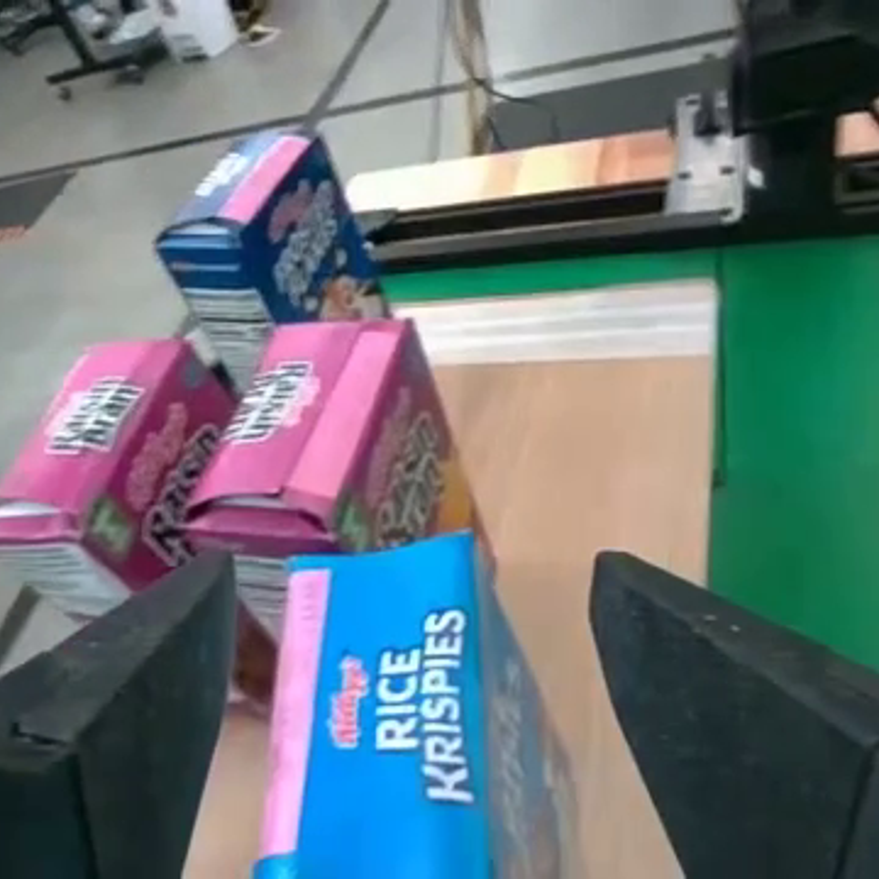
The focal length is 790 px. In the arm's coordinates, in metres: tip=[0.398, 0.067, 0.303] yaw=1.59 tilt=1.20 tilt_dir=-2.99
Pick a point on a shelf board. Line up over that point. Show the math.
Shelf board: pixel (594, 452)
Spot straight below the gripper: (472, 707)
Error right in the image ≈ 0.043 m
Error up in the image ≈ 0.159 m
Image right, in the arm's axes = (cos(yaw), sin(yaw)) = (cos(1.59), sin(1.59)) = (-0.019, 1.000)
Image up, in the arm's axes = (-sin(yaw), cos(yaw)) = (-1.000, -0.019)
Move = error right × image right + error up × image up = 0.043 × (-0.019, 1.000) + 0.159 × (-1.000, -0.019) = (-0.160, 0.040) m
New position = tip + move = (0.398, 0.067) + (-0.160, 0.040) = (0.238, 0.107) m
Distance to move = √((-0.160)² + 0.040²) = 0.165 m
Lined up to begin with (within 0.02 m)? 0.165 ≥ 0.02, so no
